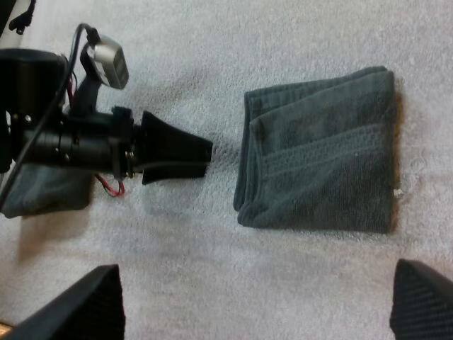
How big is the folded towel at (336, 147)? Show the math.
Actual size ≈ 15.4 cm
Edges: (242, 144), (395, 150)
Size in pixels = √((395 − 242)² + (150 − 144)²) = 153 px
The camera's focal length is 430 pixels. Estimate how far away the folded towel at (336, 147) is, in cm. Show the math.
Distance = focal length × actual size ÷ size in pixels = 430 × 15.4 ÷ 153 = 43.3 cm
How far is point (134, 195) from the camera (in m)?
0.52
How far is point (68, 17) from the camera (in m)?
0.70
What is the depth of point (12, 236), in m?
0.62
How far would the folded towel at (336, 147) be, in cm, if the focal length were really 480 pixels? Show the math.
Distance = focal length × actual size ÷ size in pixels = 480 × 15.4 ÷ 153 = 48.3 cm
